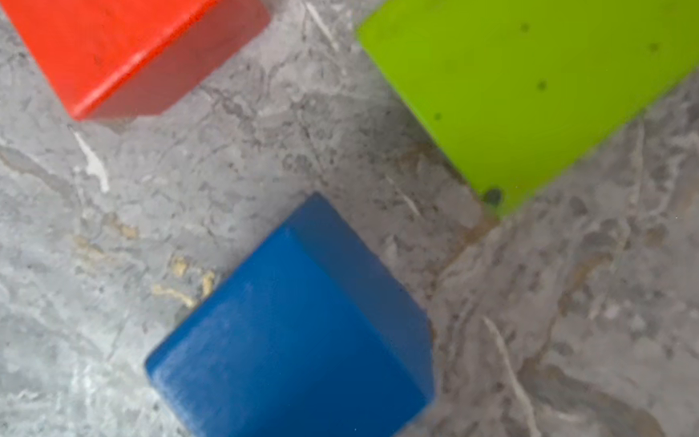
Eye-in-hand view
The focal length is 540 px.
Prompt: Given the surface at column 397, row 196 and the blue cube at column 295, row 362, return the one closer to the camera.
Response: The blue cube at column 295, row 362 is nearer the lens.

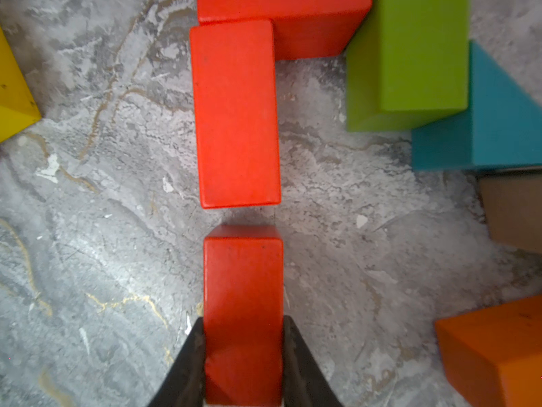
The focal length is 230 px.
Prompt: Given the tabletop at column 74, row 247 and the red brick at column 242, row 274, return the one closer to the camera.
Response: The red brick is nearer the lens.

